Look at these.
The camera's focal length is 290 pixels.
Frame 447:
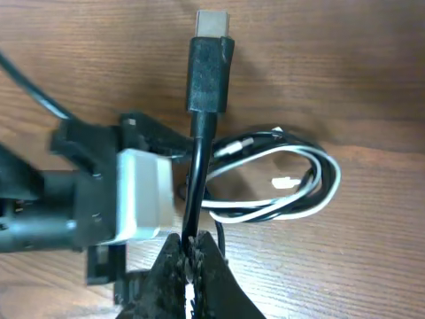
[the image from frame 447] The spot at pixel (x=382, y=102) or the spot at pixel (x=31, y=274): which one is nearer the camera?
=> the spot at pixel (x=382, y=102)
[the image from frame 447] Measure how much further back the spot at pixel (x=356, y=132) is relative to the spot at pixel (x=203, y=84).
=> 19.0 cm
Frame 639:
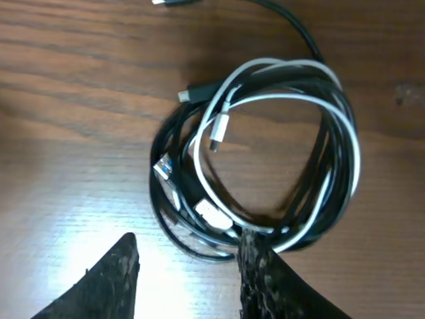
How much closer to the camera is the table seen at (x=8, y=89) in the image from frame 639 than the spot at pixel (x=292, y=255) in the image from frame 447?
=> 11.4 cm
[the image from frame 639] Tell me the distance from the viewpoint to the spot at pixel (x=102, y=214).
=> 19.2 cm
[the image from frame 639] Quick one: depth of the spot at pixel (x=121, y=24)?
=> 17.9 cm
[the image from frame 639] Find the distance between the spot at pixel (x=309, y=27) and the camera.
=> 19.6 cm
